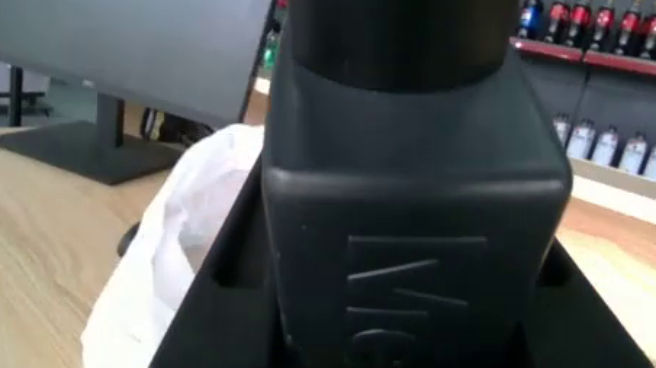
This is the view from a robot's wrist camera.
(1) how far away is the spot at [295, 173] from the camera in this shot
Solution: 0.054 m
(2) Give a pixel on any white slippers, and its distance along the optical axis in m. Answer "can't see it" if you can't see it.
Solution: can't see it
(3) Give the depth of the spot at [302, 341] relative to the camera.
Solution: 0.073 m
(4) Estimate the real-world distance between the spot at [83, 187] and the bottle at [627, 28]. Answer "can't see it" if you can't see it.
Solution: 1.784 m
